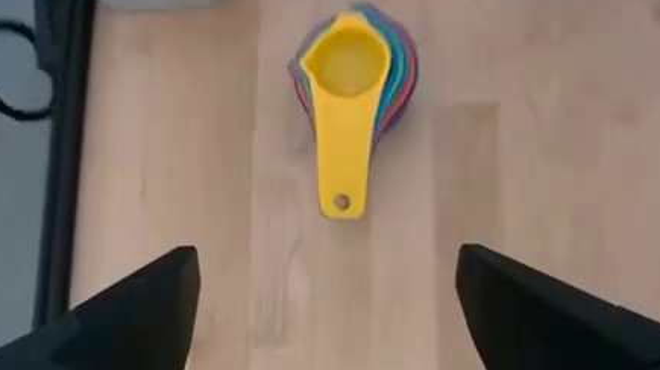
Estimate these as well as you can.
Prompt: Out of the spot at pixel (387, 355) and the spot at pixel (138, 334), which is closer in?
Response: The spot at pixel (138, 334).

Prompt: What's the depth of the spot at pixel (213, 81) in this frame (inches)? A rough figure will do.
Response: 16in.

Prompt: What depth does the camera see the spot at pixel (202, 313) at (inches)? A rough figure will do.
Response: 15in.

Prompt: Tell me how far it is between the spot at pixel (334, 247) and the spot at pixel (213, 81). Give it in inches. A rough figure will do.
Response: 7in.

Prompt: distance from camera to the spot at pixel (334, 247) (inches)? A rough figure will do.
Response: 14in.

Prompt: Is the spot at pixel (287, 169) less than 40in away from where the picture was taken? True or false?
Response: True.

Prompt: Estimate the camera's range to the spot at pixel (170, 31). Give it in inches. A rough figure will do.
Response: 16in.

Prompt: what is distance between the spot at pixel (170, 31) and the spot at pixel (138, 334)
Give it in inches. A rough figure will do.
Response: 15in.

